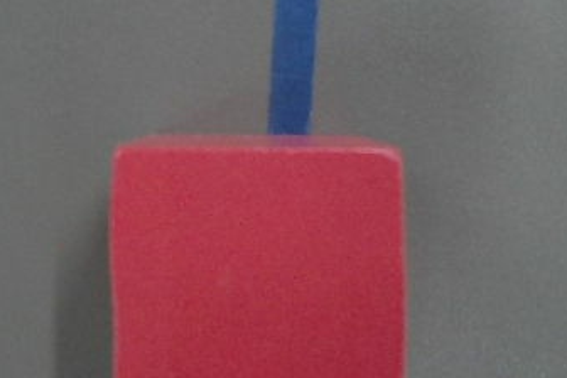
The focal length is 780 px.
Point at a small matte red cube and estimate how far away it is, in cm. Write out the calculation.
Location: (260, 262)
Opposite edges: (113, 289), (404, 289)
Apparent span = 404 − 113 = 291 px
Actual span ≈ 4.9 cm
Depth = focal length × actual span / apparent span = 780 × 4.9 / 291 = 13.1 cm
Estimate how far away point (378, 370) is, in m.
0.132
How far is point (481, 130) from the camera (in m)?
0.180
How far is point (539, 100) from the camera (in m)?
0.179
